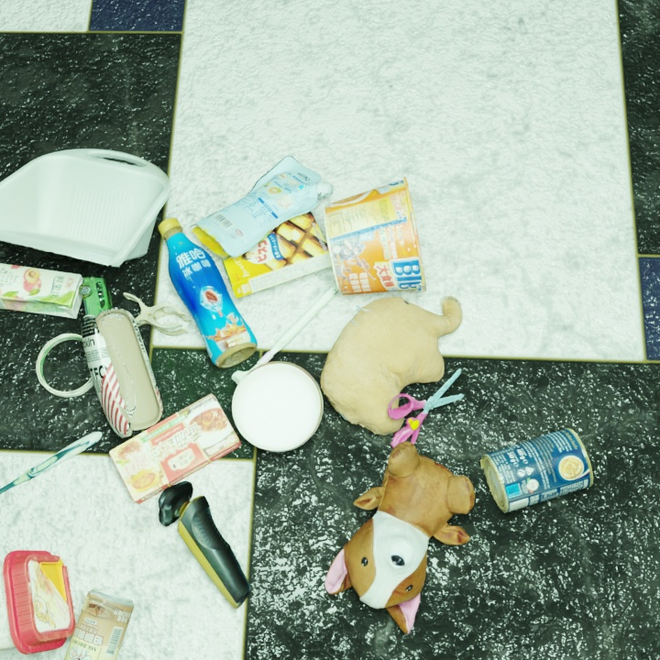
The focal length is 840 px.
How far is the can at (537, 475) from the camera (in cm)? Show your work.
Opposite edges: (488, 486), (587, 453)
Real span ≈ 12.7 cm
Apparent span = √((587 - 488)² + (486 - 453)²) = 104 px
Distance from the camera = focal length · real span / apparent span = 840 · 12.7 / 104 = 102.6 cm
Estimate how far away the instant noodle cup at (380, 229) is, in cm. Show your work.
Opposite edges: (364, 192), (383, 292)
Real span ≈ 13.2 cm
Apparent span = √((383 - 364)² + (292 - 192)²) = 102 px
Distance from the camera = focal length · real span / apparent span = 840 · 13.2 / 102 = 108.7 cm
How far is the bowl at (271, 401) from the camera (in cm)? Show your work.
Opposite edges: (231, 405), (323, 405)
Real span ≈ 11.7 cm
Apparent span = 323 - 231 = 92 px
Distance from the camera = focal length · real span / apparent span = 840 · 11.7 / 92 = 106.8 cm
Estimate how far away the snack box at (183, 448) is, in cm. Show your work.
Opposite edges: (121, 478), (227, 417)
Real span ≈ 15.7 cm
Apparent span = √((227 - 121)² + (478 - 417)²) = 122 px
Distance from the camera = focal length · real span / apparent span = 840 · 15.7 / 122 = 108.1 cm
